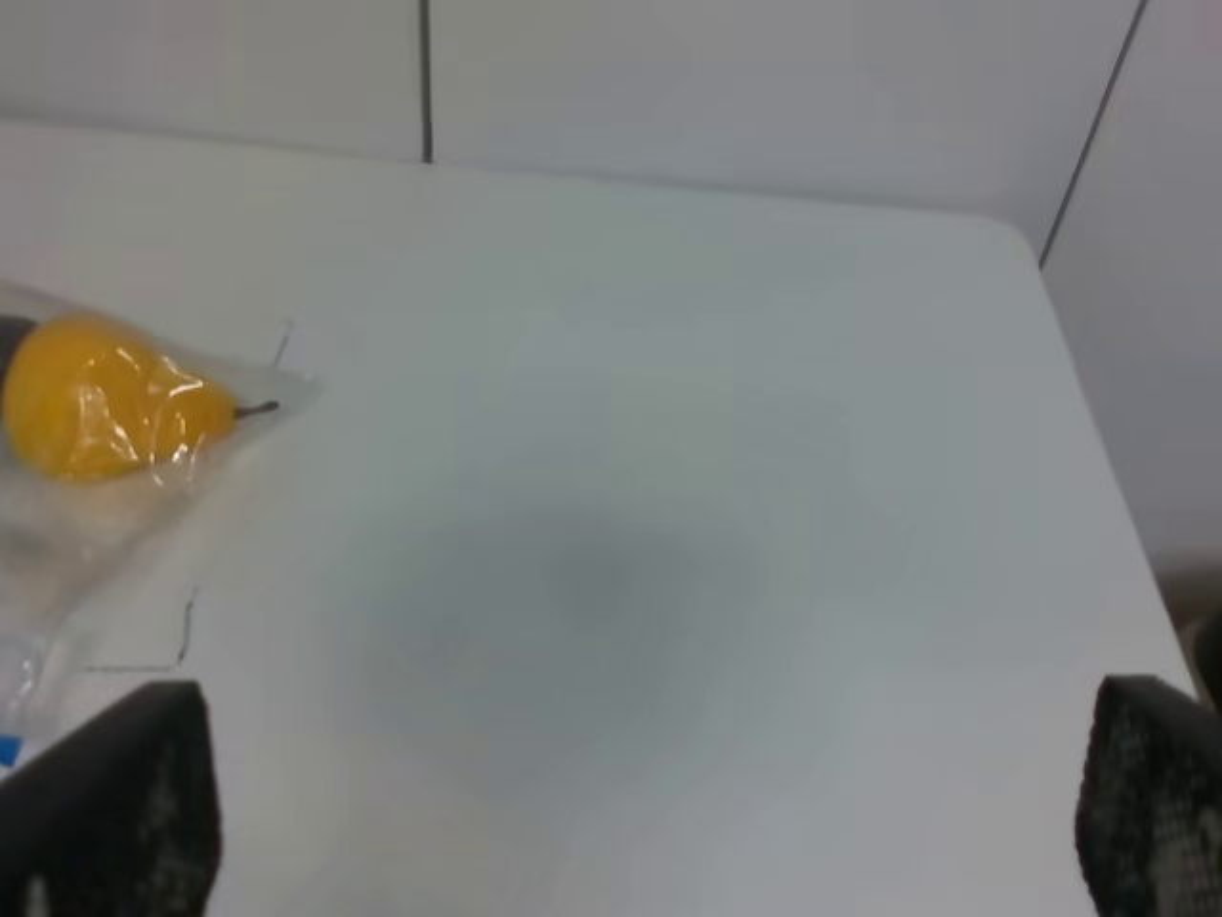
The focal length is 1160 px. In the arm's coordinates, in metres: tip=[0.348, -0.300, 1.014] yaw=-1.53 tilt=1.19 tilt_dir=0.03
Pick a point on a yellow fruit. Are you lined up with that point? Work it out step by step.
Yellow fruit: at (96, 400)
Going straight down, the gripper lands: below the picture
Offset right in the picture ≈ -0.205 m
Offset up in the picture ≈ 0.312 m
Picture right, in the arm's axes = (cos(yaw), sin(yaw)) = (cos(-1.53), sin(-1.53)) = (0.041, -0.999)
Picture up, in the arm's axes = (-sin(yaw), cos(yaw)) = (0.999, 0.041)
Move = offset right · picture right + offset up · picture up = -0.205 · (0.041, -0.999) + 0.312 · (0.999, 0.041) = (0.303, 0.218) m
Goal = tip + move = (0.348, -0.300) + (0.303, 0.218) = (0.651, -0.082) m
Distance to move = √(0.303² + 0.218²) = 0.373 m
Lined up (within 0.02 m)? 0.373 ≥ 0.02, so no
